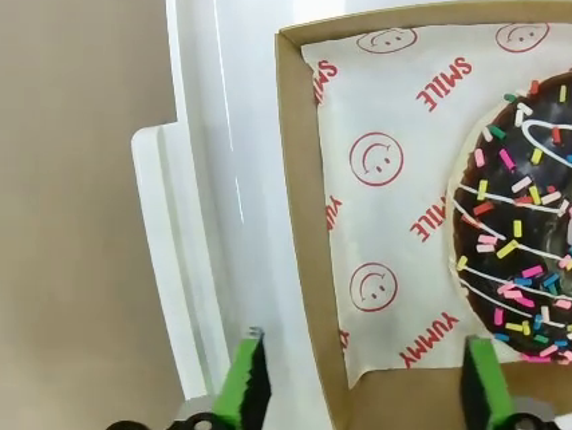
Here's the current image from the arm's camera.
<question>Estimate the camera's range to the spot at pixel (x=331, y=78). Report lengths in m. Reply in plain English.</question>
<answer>The camera is 0.152 meters from the spot at pixel (x=331, y=78).</answer>
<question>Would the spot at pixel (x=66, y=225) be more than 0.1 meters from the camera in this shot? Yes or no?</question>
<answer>yes</answer>
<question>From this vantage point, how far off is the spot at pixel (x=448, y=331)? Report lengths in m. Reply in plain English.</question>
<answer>Depth: 0.165 meters.</answer>
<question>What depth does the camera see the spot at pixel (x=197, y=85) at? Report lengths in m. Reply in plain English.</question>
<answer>0.155 meters, roughly.</answer>
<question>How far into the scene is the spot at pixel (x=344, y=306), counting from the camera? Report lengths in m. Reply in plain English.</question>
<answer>Around 0.167 meters.</answer>
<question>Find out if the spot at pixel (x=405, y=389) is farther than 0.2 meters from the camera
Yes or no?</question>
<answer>no</answer>
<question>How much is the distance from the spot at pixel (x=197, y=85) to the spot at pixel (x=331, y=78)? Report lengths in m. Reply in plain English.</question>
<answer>approx 0.044 meters</answer>
